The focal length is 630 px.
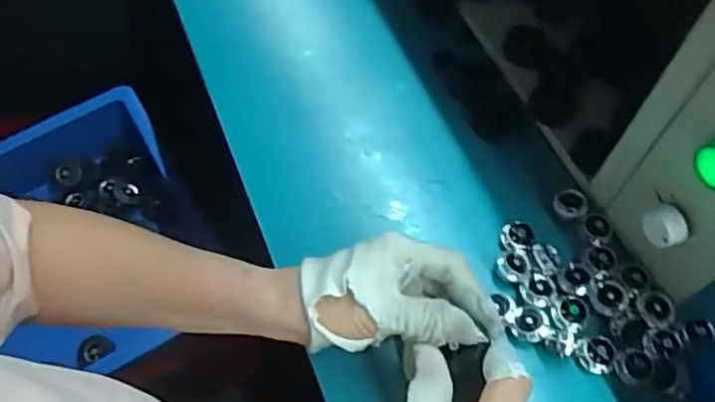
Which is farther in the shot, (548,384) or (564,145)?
(564,145)

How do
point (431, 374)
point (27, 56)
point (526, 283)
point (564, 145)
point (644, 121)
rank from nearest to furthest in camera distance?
1. point (431, 374)
2. point (644, 121)
3. point (526, 283)
4. point (564, 145)
5. point (27, 56)

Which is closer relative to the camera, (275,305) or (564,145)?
(275,305)

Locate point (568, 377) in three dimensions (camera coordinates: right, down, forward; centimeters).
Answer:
(14.2, 12.0, 42.4)

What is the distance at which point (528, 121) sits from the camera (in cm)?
52.1

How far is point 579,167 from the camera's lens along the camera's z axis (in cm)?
48.7

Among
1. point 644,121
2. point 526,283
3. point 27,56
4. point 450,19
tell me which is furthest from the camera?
point 27,56

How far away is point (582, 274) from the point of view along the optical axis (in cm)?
44.8

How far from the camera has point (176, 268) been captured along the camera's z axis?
40.5 centimetres

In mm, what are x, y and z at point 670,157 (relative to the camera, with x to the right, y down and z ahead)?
(193, -27, 386)

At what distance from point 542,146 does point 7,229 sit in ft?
1.292

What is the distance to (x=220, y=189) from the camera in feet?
2.390

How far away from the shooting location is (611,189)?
0.450 metres

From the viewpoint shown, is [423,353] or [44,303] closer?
[423,353]

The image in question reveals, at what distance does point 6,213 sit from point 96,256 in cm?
6.4

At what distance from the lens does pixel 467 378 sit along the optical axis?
356mm

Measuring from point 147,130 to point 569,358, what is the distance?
542 millimetres

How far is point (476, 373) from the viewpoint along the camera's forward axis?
35.5cm

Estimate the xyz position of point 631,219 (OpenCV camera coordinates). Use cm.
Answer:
(19.1, 1.3, 43.5)

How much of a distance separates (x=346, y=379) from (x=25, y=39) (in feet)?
2.169

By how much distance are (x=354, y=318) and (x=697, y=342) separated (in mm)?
241

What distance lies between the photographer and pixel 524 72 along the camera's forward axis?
1.753 ft

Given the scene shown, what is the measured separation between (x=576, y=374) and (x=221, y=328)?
9.39 inches
